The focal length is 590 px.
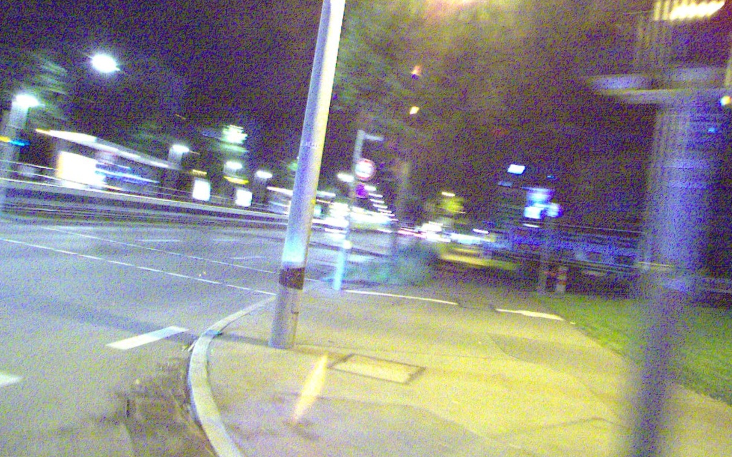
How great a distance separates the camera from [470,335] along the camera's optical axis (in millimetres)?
9397

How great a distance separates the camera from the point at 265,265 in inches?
720

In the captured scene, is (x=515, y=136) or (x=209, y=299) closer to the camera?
(x=209, y=299)

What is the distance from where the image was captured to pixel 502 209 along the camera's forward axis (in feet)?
210

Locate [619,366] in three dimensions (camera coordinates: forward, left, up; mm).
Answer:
(8488, -3622, -1886)

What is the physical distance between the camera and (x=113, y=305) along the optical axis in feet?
27.6

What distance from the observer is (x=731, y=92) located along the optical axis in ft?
8.55

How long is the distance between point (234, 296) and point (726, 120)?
965 cm

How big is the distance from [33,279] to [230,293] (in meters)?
3.44

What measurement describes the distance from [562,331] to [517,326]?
92 cm

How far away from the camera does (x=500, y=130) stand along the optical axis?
20.7 metres

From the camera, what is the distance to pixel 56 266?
1107cm

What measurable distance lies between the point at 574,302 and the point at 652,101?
51.2ft

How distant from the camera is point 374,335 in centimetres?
853

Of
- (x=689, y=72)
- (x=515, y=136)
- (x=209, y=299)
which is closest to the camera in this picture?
(x=689, y=72)

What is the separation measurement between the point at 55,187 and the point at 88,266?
2309cm

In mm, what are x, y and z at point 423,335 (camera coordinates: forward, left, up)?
(8813, -855, -1542)

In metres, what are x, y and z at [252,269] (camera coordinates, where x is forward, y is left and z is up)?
(16.77, 3.21, -1.11)

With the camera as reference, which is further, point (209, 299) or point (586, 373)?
point (209, 299)

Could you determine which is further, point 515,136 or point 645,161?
point 645,161

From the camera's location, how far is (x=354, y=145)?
677 inches

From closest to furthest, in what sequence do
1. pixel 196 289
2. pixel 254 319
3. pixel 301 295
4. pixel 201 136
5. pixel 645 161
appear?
1. pixel 301 295
2. pixel 254 319
3. pixel 196 289
4. pixel 645 161
5. pixel 201 136

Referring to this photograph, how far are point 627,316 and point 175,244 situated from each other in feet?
46.9
